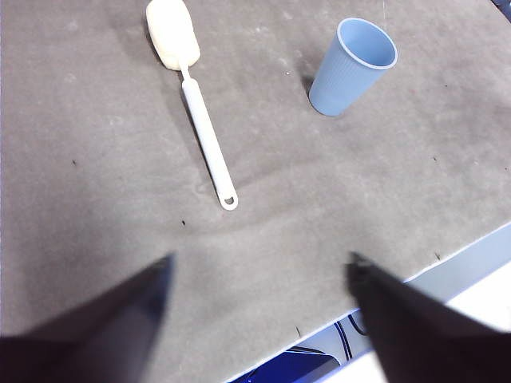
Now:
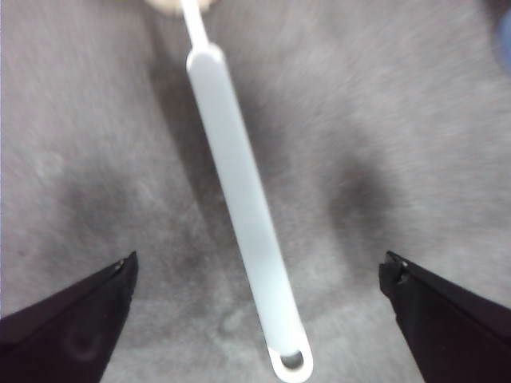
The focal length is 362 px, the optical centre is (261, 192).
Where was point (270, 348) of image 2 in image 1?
[220, 191]
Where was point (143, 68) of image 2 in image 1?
[156, 87]
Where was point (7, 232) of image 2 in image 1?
[94, 143]
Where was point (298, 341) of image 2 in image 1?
[232, 191]
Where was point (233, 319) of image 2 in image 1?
[202, 187]
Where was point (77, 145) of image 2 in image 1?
[127, 113]
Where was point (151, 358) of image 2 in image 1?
[165, 198]
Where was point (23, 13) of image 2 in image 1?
[97, 57]
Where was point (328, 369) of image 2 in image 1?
[245, 208]
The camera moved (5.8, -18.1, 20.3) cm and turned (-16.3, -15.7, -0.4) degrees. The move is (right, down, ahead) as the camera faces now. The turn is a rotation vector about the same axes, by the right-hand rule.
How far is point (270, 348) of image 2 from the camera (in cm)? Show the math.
Match in image 1: (220, 191)
Lens distortion: small
Corrected for the turn = (220, 191) rotated by (16.3, 15.7, 0.4) degrees = (321, 84)
Parallax in y = 84 − 348 = -264 px
Pixels from centre = 84 − 192 = -108 px
Depth = (focal length × move down − pixels from centre × move ahead) ÷ parallax = (362 × (-18.1) − (-108) × 20.3) ÷ (-264) = (-6552.2 − (-2192.4)) ÷ (-264) = -4359.8 ÷ (-264) = 16.5 cm
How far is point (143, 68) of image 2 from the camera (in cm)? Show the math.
Match in image 1: (156, 87)
Lens distortion: small
Corrected for the turn = (156, 87) rotated by (16.3, 15.7, 0.4) degrees = (253, -32)
Parallax in x = 253 − 143 = 110 px
Pixels from centre = 253 − 261 = -8 px
Depth = (focal length × move right − pixels from centre × move ahead) ÷ parallax = (362 × 5.8 − (-8) × 20.3) ÷ 110 = (2099.6 − (-162.4)) ÷ 110 = 2262 ÷ 110 = 20.6 cm
